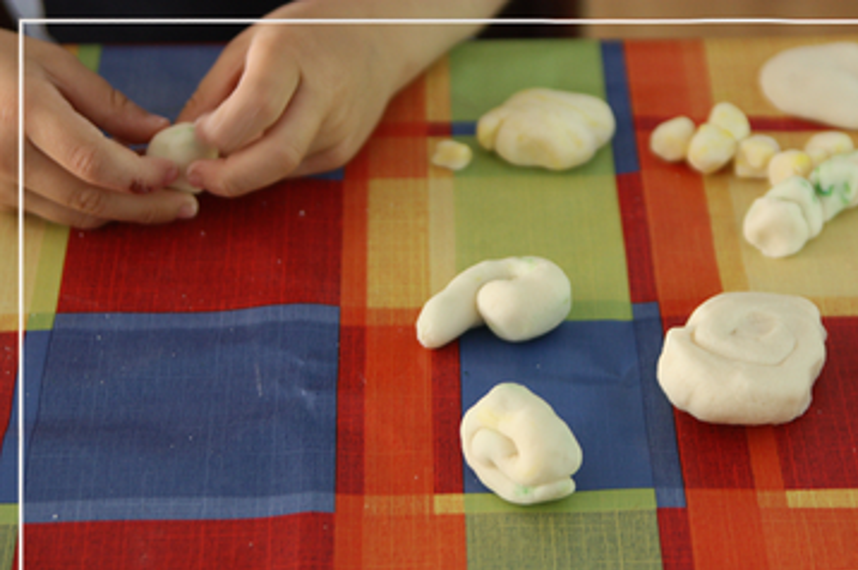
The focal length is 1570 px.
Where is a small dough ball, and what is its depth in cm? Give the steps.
Pixel: (547, 128)
Edge pixels: (475, 132), (614, 123)
Span in pixels = sqrt((614 - 475)^2 + (132 - 123)^2) = 139 px
Actual span: about 7.0 cm
Depth = focal length * actual span / span in pixels = 1570 * 7.0 / 139 = 79.1 cm
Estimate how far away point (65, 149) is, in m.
0.724
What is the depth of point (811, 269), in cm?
76.5
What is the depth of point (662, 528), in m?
0.677
